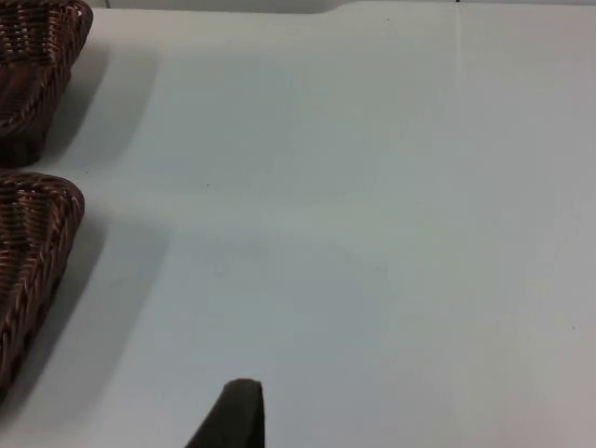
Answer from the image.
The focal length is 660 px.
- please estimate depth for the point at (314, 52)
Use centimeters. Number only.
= 67.5
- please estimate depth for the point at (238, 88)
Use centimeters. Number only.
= 64.0
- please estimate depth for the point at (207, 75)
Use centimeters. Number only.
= 65.7
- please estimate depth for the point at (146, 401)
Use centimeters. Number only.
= 42.2
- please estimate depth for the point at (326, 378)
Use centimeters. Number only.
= 42.8
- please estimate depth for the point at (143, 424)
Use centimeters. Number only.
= 41.1
